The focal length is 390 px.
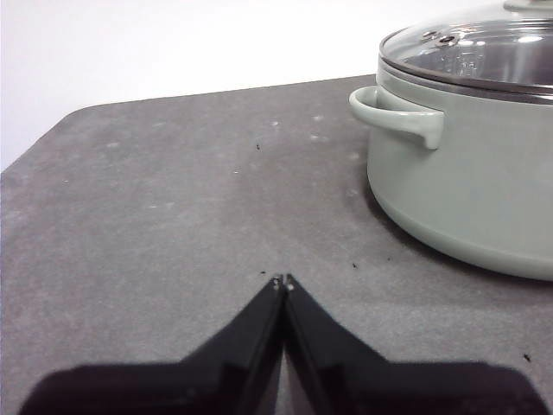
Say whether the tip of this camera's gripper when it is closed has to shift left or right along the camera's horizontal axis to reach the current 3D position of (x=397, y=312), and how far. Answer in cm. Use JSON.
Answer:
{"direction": "right", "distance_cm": 7.7}

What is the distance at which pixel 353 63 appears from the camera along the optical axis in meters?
0.773

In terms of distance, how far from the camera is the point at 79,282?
0.321m

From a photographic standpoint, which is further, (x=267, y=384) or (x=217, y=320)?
(x=217, y=320)

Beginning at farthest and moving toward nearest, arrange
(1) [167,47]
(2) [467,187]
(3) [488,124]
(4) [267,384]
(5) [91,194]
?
1. (1) [167,47]
2. (5) [91,194]
3. (2) [467,187]
4. (3) [488,124]
5. (4) [267,384]

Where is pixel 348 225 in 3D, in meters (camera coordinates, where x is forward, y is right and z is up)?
(0.355, 0.060, -0.015)

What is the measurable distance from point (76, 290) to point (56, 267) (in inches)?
1.73

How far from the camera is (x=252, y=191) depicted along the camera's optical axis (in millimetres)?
422

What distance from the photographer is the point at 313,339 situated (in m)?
0.087

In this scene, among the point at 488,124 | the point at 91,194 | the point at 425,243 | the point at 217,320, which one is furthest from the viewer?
the point at 91,194

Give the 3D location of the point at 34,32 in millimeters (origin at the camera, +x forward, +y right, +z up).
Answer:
(676, -427, 303)

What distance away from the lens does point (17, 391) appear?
0.790ft

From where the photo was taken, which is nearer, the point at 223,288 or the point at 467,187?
the point at 467,187

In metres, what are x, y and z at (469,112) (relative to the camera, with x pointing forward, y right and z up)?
(0.227, 0.107, 0.055)

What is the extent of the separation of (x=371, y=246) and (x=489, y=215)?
0.334 feet

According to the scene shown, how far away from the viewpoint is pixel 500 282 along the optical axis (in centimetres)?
27.9

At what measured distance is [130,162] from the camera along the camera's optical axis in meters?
0.515

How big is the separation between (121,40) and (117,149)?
262mm

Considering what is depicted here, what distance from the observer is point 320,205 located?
386mm

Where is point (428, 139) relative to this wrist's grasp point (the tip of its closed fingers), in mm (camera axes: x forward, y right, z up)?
(114, 91, 70)

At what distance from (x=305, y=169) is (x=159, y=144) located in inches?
9.07

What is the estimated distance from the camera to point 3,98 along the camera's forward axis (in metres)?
0.722

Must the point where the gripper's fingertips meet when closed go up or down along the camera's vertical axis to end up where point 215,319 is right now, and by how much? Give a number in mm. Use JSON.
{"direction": "down", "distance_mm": 51}

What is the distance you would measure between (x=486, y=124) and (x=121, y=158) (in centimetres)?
45.2

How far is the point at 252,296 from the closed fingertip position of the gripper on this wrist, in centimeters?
16.4

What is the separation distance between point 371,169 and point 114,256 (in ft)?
0.780

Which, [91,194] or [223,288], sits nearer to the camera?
[223,288]
